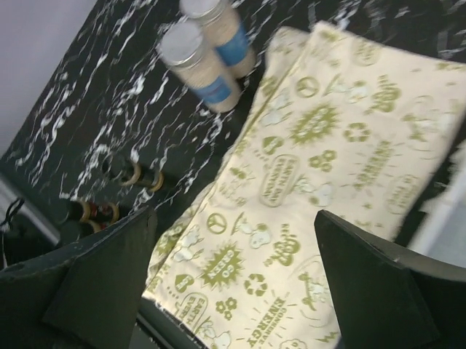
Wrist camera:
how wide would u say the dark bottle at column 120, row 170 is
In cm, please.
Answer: Approximately 3.6 centimetres.
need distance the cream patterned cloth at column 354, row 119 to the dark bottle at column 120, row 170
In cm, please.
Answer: I'd say 32.1 centimetres.
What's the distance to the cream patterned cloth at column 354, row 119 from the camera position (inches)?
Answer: Estimated at 14.7 inches.
